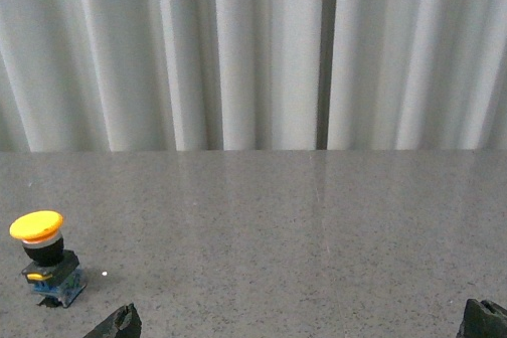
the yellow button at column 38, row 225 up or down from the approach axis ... Down
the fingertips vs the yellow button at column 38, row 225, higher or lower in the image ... Lower
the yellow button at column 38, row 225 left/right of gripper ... Left
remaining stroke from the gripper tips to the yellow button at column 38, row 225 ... 0.195 m
